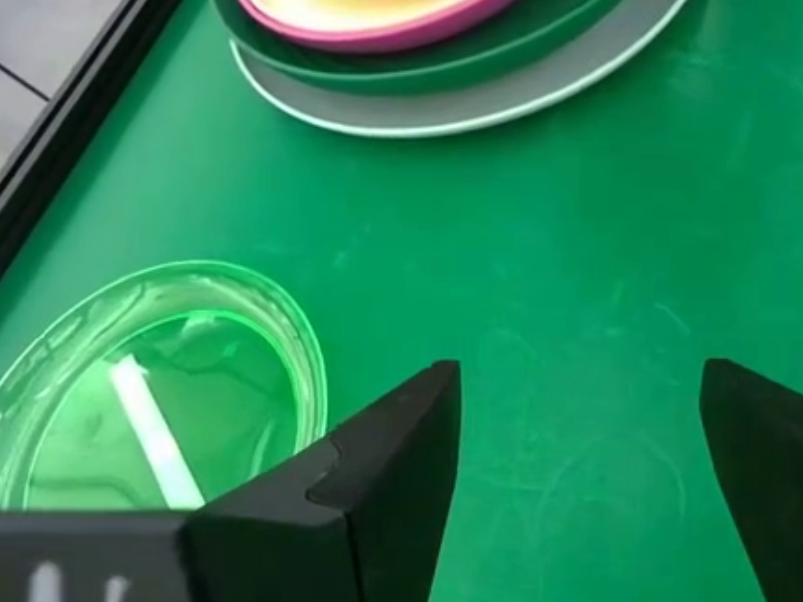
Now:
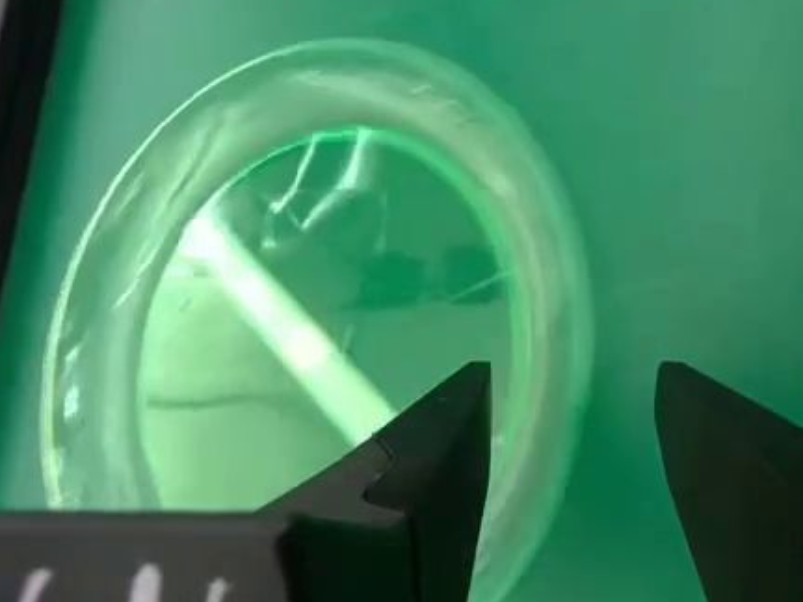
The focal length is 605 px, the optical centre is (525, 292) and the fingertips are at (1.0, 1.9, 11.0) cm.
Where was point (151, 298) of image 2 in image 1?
[62, 396]
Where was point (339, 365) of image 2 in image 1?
[180, 463]
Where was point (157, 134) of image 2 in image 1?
[98, 294]
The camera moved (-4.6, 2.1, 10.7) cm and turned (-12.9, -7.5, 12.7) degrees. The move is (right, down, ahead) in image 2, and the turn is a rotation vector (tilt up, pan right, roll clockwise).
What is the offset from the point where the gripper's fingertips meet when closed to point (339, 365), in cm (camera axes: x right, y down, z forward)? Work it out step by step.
In image 1: (180, 463)
Lens distortion: too large to triangulate
Depth ≈ 14.4 cm
Right of the camera = (x − centre x) × depth ÷ focal length = (339 − 525) × 14.4 ÷ 605 = -4.4 cm
Down from the camera = (y − centre y) × depth ÷ focal length = (365 − 292) × 14.4 ÷ 605 = 1.7 cm
From the fingertips = (right, down, depth) − fingertips = (-4.4, 1.7, 14.4) − (1.0, 1.9, 11.0) = (-5.4, -0.2, 3.4) cm
Would closing now pinch that exact spot? no
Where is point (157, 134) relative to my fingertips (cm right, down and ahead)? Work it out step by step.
In image 1: (98, 294)
Lens distortion: small
With the camera's turn undone = (98, 294) rotated by (12.9, 7.5, -12.7) degrees = (200, 242)
Parallax in y = 242 − 134 = 108 px
Pixels from centre = 242 − 292 = -50 px
Depth = (focal length × move down − pixels from centre × move ahead) ÷ parallax = (605 × 2.1 − (-50) × 10.7) ÷ 108 = (1270.5 − (-535)) ÷ 108 = 1805.5 ÷ 108 = 16.7 cm
Right of the camera = (x − centre x) × depth ÷ focal length = (157 − 525) × 16.7 ÷ 605 = -10.2 cm
Down from the camera = (y − centre y) × depth ÷ focal length = (134 − 292) × 16.7 ÷ 605 = -4.4 cm
From the fingertips = (right, down, depth) − fingertips = (-10.2, -4.4, 16.7) − (1.0, 1.9, 11.0) = (-11.2, -6.3, 5.7) cm
Would closing now pinch that exact spot? no
